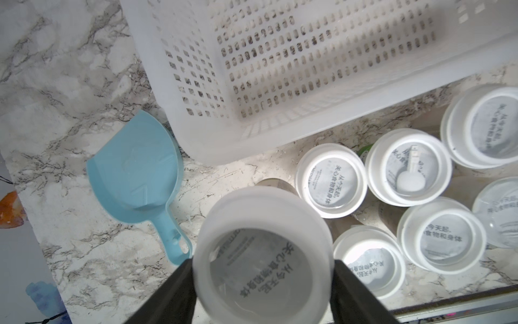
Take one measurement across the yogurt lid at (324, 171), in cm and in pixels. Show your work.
Physical span ≈ 6.8 cm
Endpoints: (305, 154), (359, 204)
Apparent span = √((359 − 305)² + (204 − 154)²) = 74 px
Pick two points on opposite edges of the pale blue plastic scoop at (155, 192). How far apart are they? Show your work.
Physical span ≈ 11.7 cm
Endpoints: (124, 222), (183, 166)
Apparent span = √((183 − 124)² + (222 − 166)²) = 81 px
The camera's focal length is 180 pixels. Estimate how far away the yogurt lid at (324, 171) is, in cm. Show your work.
Distance = focal length × physical span / apparent span = 180 × 6.8 / 74 = 16.5 cm
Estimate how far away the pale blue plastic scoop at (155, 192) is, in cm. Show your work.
Distance = focal length × physical span / apparent span = 180 × 11.7 / 81 = 26.0 cm
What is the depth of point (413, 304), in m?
0.261
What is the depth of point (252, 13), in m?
0.233
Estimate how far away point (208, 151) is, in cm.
16.0
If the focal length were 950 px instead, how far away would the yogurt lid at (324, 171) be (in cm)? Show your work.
Distance = focal length × physical span / apparent span = 950 × 6.8 / 74 = 87.3 cm
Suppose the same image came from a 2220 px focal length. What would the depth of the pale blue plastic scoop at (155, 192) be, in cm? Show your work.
Distance = focal length × physical span / apparent span = 2220 × 11.7 / 81 = 320.7 cm
